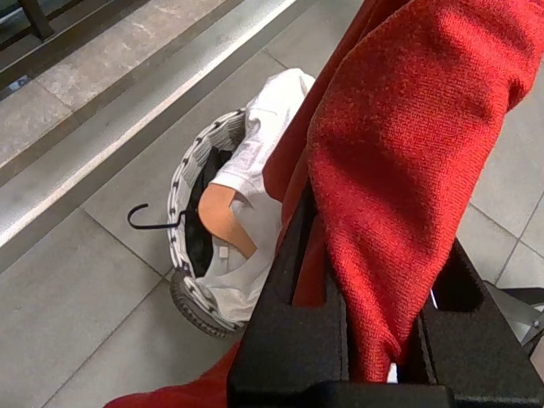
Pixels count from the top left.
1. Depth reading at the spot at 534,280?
105.1 centimetres.
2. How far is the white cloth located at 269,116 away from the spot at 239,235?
19.5 centimetres.
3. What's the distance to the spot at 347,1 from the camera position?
132.5 centimetres.
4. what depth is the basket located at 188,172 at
70.8 centimetres.
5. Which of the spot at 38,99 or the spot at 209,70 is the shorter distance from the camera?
The spot at 38,99.
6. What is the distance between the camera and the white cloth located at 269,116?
70.2 centimetres.
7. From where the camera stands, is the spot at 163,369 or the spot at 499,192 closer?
The spot at 163,369.
